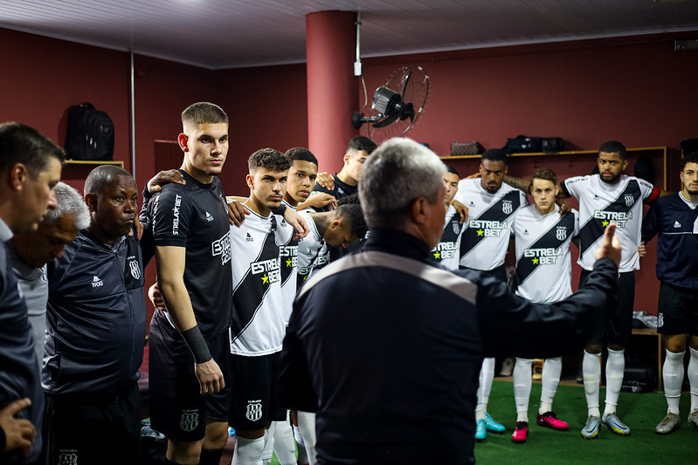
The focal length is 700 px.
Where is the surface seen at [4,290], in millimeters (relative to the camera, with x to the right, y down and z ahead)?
(-692, 118, 1400)

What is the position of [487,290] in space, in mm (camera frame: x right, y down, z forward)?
(284, 119, 1434)

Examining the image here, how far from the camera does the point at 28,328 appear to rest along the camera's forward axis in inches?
59.2

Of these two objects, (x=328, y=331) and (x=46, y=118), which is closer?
(x=328, y=331)

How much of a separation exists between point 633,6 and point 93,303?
15.7ft

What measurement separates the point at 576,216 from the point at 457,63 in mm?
2648

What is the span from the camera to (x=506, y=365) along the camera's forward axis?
6.32 metres

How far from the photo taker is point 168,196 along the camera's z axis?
2697 mm

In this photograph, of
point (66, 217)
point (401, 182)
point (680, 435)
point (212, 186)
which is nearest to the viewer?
point (401, 182)

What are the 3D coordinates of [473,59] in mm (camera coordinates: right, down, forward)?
(1274, -1763, 7105)

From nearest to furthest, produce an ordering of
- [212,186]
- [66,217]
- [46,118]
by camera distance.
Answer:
1. [66,217]
2. [212,186]
3. [46,118]

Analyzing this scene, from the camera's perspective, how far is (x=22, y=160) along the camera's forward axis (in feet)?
4.94

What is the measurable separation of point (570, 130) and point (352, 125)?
92.5 inches

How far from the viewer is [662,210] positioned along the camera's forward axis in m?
5.00

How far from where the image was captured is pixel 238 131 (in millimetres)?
8219

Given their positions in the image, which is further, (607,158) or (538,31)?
(538,31)

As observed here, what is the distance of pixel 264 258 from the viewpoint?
3055mm

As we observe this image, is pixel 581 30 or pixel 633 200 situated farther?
pixel 581 30

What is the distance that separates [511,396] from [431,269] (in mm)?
4510

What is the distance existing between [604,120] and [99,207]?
5.36 meters

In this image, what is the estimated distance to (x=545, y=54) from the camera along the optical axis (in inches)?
269

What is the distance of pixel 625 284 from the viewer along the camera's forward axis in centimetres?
492

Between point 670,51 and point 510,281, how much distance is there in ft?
8.44
